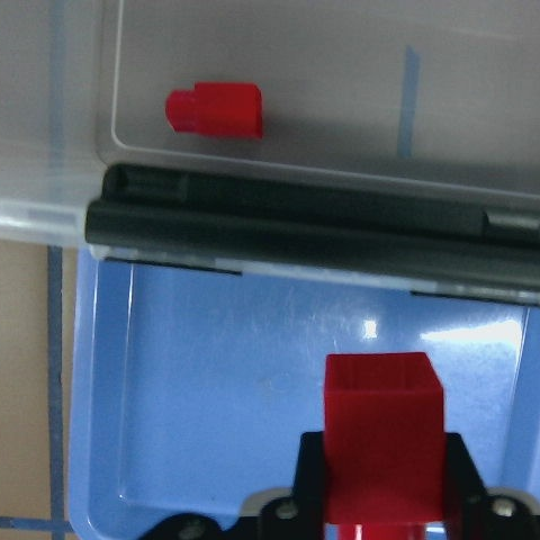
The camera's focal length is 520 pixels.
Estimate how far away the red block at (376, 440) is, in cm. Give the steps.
True size ~ 3.2 cm
Endpoints: (324, 442), (443, 439)
Apparent size = sqrt((443 - 324)**2 + (442 - 439)**2) = 119 px
Depth = focal length * true size / apparent size = 520 * 3.2 / 119 = 14.0 cm
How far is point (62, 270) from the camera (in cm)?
35.5
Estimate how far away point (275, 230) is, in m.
0.191
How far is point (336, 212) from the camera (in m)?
0.200
